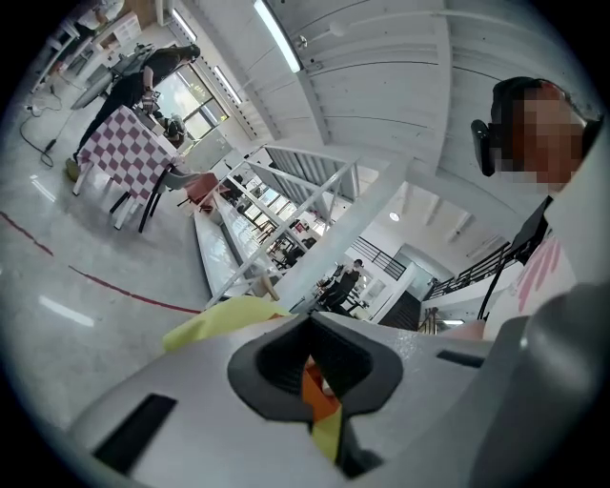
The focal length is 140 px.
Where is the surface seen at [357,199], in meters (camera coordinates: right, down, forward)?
(0.594, -0.510, 1.582)

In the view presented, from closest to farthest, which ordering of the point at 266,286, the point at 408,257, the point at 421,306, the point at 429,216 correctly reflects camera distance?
the point at 266,286 → the point at 421,306 → the point at 429,216 → the point at 408,257

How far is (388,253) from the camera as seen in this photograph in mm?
6885

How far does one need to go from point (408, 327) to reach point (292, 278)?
14.746ft

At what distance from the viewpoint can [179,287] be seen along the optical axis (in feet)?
3.575

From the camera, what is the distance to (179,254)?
4.614 feet

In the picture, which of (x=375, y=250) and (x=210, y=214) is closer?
(x=210, y=214)

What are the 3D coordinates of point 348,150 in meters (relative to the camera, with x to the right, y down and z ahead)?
(0.712, -1.602, 2.165)

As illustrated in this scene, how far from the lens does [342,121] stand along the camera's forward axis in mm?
1955

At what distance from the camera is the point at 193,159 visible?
356.9 cm

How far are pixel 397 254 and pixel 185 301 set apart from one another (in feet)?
27.740

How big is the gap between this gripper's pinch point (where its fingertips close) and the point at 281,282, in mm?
1406

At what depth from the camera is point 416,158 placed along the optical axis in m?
1.561

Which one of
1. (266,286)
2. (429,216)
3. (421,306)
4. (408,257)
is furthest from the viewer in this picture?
(408,257)

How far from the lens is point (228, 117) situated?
3.462 meters

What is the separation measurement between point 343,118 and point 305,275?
8.209ft

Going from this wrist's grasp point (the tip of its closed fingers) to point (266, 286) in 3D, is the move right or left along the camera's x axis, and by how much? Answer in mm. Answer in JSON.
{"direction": "left", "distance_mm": 252}

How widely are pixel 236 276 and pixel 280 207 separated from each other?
6929mm

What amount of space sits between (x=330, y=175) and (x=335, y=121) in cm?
133.9

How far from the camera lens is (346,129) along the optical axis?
2.043 m

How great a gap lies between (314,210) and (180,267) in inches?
67.30

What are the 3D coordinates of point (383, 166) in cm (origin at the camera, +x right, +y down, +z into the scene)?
(113.4, -114.1, 183.1)

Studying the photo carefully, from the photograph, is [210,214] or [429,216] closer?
[210,214]

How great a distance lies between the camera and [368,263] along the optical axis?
7.025 metres

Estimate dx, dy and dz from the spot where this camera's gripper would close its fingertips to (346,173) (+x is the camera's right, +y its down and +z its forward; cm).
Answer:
(42.9, -82.1, 135.6)

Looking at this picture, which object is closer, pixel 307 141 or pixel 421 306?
pixel 307 141

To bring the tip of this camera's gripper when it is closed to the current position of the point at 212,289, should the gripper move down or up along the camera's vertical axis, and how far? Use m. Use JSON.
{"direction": "down", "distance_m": 0.380}
